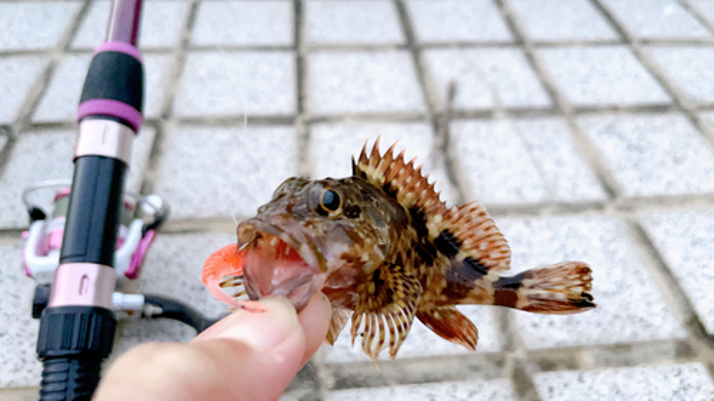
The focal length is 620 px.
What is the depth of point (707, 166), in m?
0.392
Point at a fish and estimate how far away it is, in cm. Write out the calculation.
Position in the image: (386, 256)
Edges: (214, 253), (591, 284)
Size in the image = sqrt((591 - 214)^2 + (284 - 253)^2) = 378 px
Real size: about 10.6 cm
Distance = focal length * real size / size in the image = 620 * 10.6 / 378 = 17.4 cm
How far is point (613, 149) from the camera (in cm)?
40.5
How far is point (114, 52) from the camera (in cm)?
24.4
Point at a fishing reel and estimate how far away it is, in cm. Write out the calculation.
Position in the image: (124, 253)
Edges: (23, 201), (214, 320)
Size in the image = sqrt((214 - 23)^2 + (320 - 201)^2) = 225 px
Real size: about 10.8 cm
Distance = focal length * real size / size in the image = 620 * 10.8 / 225 = 29.8 cm
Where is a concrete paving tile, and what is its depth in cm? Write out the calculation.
Position in the image: (610, 283)
Edges: (497, 219), (683, 337)
Size in the image = sqrt((683 - 497)^2 + (337 - 219)^2) = 220 px
Real size: about 11.6 cm
Distance = focal length * real size / size in the image = 620 * 11.6 / 220 = 32.7 cm
